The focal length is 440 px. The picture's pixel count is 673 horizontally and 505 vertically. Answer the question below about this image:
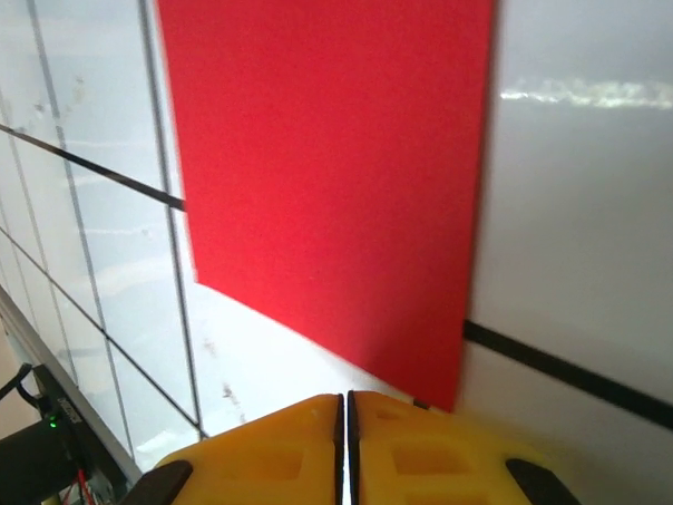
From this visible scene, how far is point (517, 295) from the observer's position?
69 millimetres

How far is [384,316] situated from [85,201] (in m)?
0.17

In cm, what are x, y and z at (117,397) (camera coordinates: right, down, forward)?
(-13.5, 8.9, 27.0)

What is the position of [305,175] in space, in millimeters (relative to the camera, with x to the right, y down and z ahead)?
(-7, -17, 95)

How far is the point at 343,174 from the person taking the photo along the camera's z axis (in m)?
0.09

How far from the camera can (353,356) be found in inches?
3.95

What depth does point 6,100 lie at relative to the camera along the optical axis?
0.25 m

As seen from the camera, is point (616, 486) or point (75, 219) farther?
point (75, 219)

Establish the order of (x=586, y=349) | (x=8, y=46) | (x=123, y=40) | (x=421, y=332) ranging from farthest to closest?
(x=8, y=46), (x=123, y=40), (x=421, y=332), (x=586, y=349)

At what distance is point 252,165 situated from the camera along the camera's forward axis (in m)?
0.11

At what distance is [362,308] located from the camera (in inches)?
3.70

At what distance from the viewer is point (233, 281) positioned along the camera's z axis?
0.419 ft

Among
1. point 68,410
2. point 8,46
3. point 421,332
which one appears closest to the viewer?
point 421,332

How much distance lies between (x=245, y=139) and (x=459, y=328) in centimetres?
6.6

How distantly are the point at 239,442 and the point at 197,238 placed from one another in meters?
0.08

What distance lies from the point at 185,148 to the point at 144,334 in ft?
0.35

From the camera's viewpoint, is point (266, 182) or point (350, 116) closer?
point (350, 116)

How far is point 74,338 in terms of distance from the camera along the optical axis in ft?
1.01

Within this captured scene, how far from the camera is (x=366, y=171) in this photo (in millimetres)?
83

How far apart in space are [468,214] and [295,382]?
73 mm

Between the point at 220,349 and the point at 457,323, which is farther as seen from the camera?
the point at 220,349

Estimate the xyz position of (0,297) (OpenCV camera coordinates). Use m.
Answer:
(-0.422, 0.056, 0.548)

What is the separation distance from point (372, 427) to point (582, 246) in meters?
0.04
